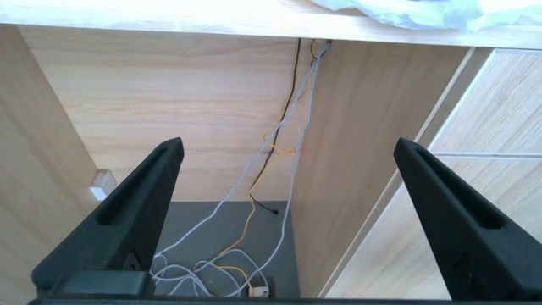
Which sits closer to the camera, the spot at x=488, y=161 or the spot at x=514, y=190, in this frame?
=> The spot at x=488, y=161
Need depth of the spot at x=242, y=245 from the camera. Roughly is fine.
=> Approximately 42 inches
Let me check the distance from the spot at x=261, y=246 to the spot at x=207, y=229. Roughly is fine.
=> Approximately 9 inches
